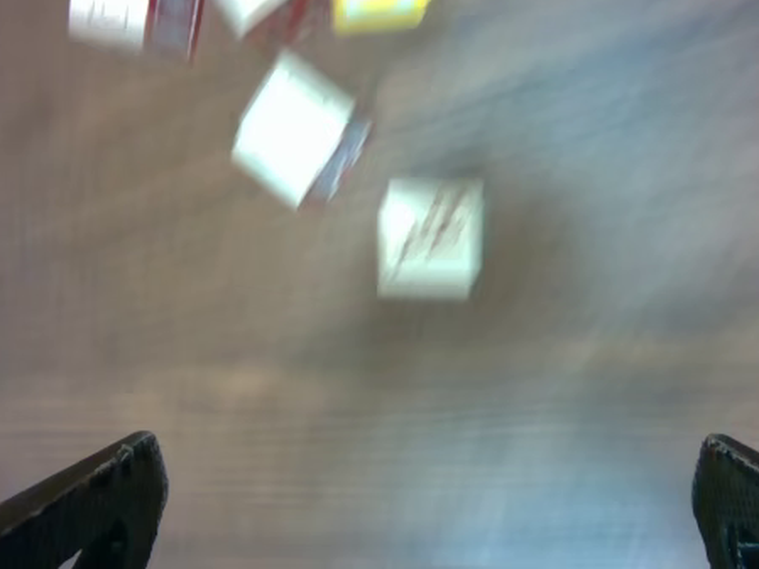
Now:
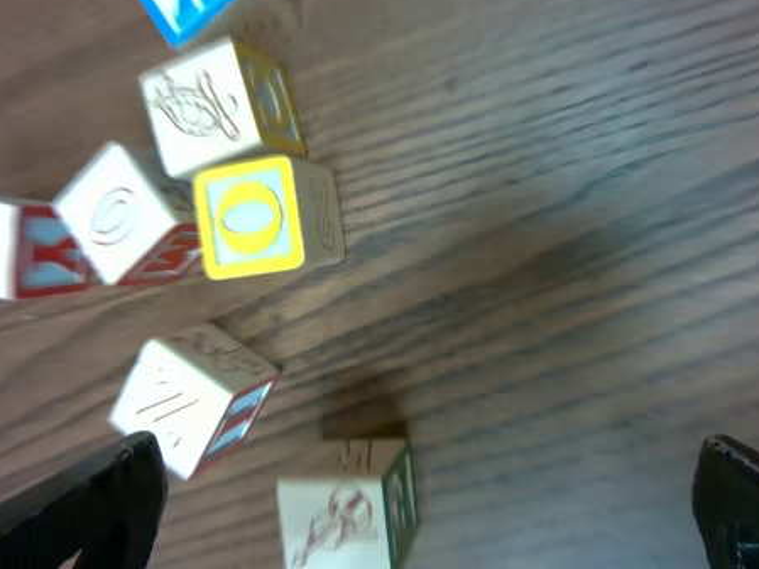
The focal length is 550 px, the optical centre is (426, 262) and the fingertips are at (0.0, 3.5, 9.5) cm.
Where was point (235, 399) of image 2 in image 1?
[347, 126]
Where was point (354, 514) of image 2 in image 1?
[452, 216]
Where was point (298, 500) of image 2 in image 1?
[403, 202]
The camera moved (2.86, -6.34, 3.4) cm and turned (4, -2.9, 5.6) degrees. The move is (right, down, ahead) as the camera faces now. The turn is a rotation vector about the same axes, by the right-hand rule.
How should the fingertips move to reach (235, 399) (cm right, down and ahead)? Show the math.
In image 1: (347, 126)
Lens distortion: small
Without the rotation = (347, 126) rotated by (-4, 2.9, -5.6) degrees = (365, 174)
Shift in y = 174 - 399 = -225 px
Pixels from centre = 174 - 262 = -88 px
Depth = (focal length * move down - pixels from centre * move ahead) / shift = (550 * (-6.34) - (-88) * 3.4) / (-225) = (-3487 - (-299.2)) / (-225) = -3187.8 / (-225) = 14.2 cm
Right of the camera = (x - centre x) * depth / focal length = (235 - 426) * 14.2 / 550 = -4.9 cm
Down from the camera = (y - centre y) * depth / focal length = (399 - 262) * 14.2 / 550 = 3.5 cm
Offset = (right, down, depth) - fingertips = (-4.9, 3.5, 14.2) - (0.0, 3.5, 9.5) = (-4.9, 0.0, 4.7) cm
If I closed now, would that point be between the fingertips? no
